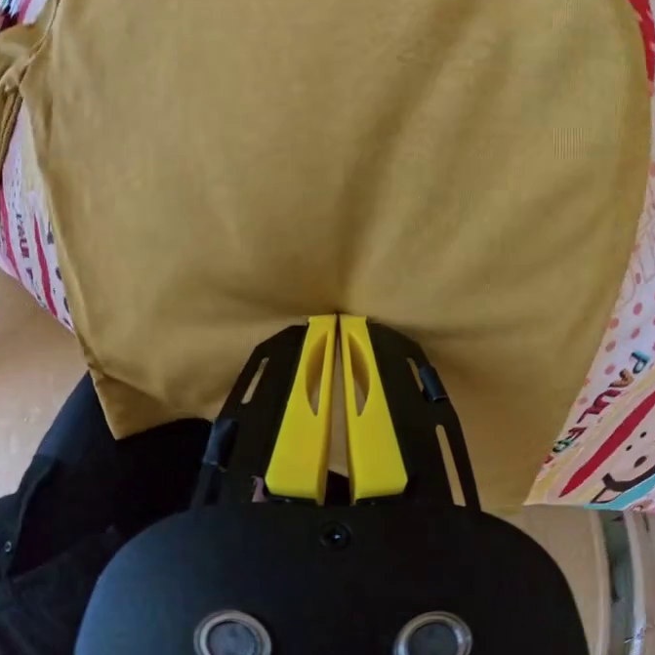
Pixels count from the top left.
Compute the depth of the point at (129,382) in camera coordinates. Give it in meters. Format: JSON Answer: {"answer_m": 0.263}
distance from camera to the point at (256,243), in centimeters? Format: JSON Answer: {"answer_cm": 15.3}
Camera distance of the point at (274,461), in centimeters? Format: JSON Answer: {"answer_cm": 6.4}
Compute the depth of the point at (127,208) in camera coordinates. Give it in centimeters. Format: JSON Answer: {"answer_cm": 16.4}
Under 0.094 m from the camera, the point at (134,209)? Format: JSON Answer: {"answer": false}
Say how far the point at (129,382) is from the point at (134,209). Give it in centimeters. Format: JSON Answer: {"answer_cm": 19.9}
